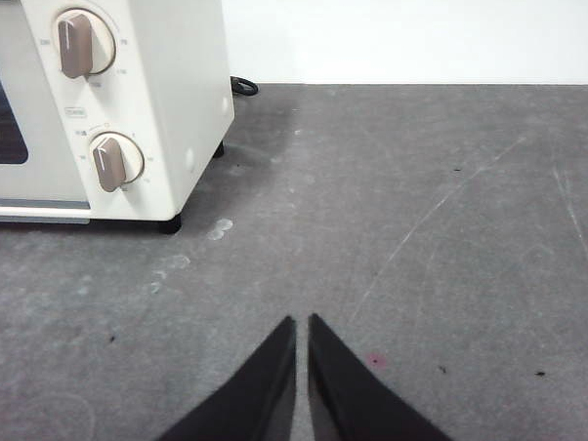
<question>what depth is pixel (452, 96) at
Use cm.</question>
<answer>~62.7 cm</answer>
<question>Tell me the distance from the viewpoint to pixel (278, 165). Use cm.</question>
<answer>~45.8 cm</answer>
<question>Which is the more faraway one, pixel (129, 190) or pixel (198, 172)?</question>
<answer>pixel (198, 172)</answer>
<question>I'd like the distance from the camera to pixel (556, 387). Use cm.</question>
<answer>~23.1 cm</answer>
